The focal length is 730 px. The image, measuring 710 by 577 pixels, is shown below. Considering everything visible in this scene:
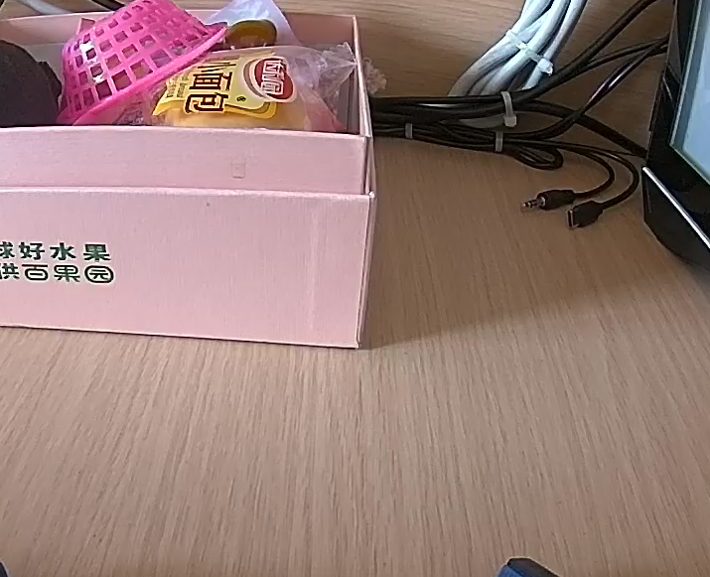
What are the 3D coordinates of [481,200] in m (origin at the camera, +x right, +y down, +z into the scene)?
(0.058, -0.041, 0.330)

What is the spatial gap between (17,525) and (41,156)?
99 millimetres

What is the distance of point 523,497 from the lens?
17.4 cm

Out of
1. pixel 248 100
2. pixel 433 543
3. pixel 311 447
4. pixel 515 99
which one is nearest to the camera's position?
pixel 433 543

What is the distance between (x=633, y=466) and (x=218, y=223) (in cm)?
13.1

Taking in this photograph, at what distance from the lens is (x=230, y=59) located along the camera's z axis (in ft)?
0.79

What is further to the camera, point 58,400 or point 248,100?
point 248,100

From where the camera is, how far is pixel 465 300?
25.3 cm

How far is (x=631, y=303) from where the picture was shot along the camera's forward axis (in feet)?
0.87

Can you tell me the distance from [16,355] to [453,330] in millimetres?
138

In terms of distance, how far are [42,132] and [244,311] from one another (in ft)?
0.25

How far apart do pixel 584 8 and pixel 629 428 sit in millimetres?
234

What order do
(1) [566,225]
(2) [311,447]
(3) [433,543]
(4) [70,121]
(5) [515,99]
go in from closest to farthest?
(3) [433,543]
(2) [311,447]
(4) [70,121]
(1) [566,225]
(5) [515,99]

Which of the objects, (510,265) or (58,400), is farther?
(510,265)

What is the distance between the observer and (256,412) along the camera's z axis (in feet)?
0.63

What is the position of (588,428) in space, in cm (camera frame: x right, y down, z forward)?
(6.7, 3.8, 19.9)

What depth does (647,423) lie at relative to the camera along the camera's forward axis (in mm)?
204

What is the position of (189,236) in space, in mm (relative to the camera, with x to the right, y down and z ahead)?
(-45, -15, 197)

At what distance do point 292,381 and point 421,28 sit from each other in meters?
0.26

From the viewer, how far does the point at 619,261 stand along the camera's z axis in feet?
0.96

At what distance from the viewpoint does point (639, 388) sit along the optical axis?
21.8 cm

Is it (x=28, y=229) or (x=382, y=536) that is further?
(x=28, y=229)

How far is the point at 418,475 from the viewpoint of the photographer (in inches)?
6.99
